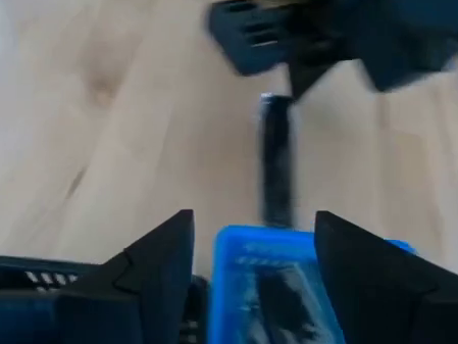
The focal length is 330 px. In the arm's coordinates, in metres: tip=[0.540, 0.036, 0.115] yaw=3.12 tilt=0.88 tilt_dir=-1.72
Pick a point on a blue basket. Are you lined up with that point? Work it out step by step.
Blue basket: pixel (250, 246)
Where the gripper would land, going straight down: (226, 271)
Error right in the picture ≈ 0.015 m
Error up in the picture ≈ 0.015 m
Picture right, in the arm's axes = (cos(yaw), sin(yaw)) = (cos(3.12), sin(3.12)) = (-1.000, 0.022)
Picture up, in the arm's axes = (-sin(yaw), cos(yaw)) = (-0.022, -1.000)
Move = error right * picture right + error up * picture up = 0.015 * (-1.000, 0.022) + 0.015 * (-0.022, -1.000) = (-0.015, -0.015) m
Target = tip + move = (0.540, 0.036) + (-0.015, -0.015) = (0.525, 0.021) m
Distance to move = sqrt((-0.015)^2 + (-0.015)^2) = 0.021 m
Lined up (within 0.02 m)? 0.021 >= 0.02, so no
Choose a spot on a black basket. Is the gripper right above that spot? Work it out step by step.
Black basket: pixel (2, 273)
Where the gripper would land, going straight down: (226, 271)
Error right in the picture ≈ -0.105 m
Error up in the picture ≈ -0.004 m
Picture right, in the arm's axes = (cos(yaw), sin(yaw)) = (cos(3.12), sin(3.12)) = (-1.000, 0.022)
Picture up, in the arm's axes = (-sin(yaw), cos(yaw)) = (-0.022, -1.000)
Move = error right * picture right + error up * picture up = -0.105 * (-1.000, 0.022) + (-0.004) * (-0.022, -1.000) = (0.105, 0.002) m
Target = tip + move = (0.540, 0.036) + (0.105, 0.002) = (0.645, 0.038) m
Distance to move = sqrt(0.105^2 + 0.002^2) = 0.105 m
Lined up (within 0.02 m)? 0.105 >= 0.02, so no
